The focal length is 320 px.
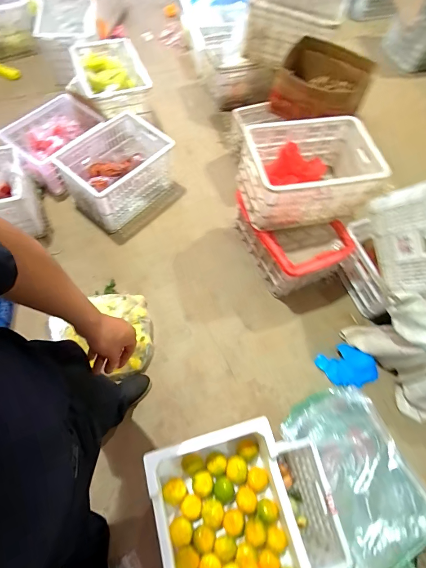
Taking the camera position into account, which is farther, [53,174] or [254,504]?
[53,174]

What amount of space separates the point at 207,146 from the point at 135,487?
171.4 cm

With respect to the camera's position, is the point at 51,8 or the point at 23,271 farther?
the point at 51,8

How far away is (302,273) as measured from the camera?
133.3 cm

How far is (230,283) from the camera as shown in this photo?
154.9 centimetres

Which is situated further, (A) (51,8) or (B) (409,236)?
(A) (51,8)

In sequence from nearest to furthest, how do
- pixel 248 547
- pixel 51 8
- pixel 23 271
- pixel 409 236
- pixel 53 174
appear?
pixel 23 271
pixel 248 547
pixel 409 236
pixel 53 174
pixel 51 8

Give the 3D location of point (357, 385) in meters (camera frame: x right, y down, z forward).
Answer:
(0.609, 0.429, 1.341)

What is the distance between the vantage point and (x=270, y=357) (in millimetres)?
1366

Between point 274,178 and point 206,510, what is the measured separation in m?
1.207

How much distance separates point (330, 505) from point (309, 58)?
189.3 centimetres

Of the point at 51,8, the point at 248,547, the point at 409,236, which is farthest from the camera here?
the point at 51,8

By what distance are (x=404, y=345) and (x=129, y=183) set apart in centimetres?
136.1

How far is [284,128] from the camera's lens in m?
1.350

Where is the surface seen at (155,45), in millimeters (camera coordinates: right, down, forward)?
(-399, -1649, 2200)

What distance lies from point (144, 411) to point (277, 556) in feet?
2.148

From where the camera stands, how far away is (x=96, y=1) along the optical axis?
200.6cm

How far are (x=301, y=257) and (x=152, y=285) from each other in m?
0.705

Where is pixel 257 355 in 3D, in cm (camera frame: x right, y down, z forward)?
(19.0, 30.7, 136.4)

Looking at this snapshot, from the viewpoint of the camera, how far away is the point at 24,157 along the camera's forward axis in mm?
1468

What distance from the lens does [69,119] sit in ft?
5.447

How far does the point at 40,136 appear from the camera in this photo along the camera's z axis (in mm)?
1580

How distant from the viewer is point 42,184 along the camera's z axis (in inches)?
63.26
